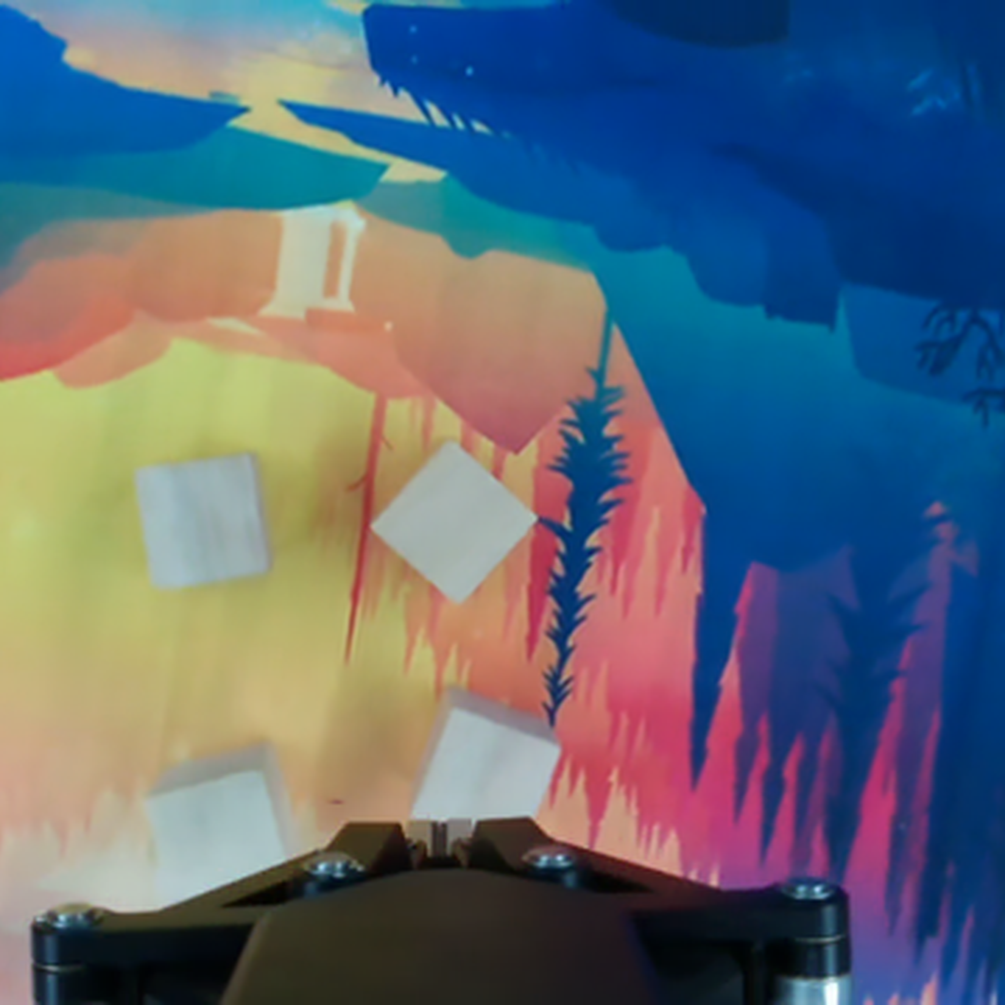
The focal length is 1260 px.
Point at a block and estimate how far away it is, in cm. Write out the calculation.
Pixel: (453, 526)
Endpoints: (414, 568), (494, 479)
Apparent size = sqrt((494 - 414)^2 + (568 - 479)^2) = 120 px
Real size ≈ 3.0 cm
Distance from the camera = focal length * real size / apparent size = 1260 * 3.0 / 120 = 31.5 cm
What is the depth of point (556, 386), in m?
0.342
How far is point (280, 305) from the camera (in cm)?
33.6
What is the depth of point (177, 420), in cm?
33.6
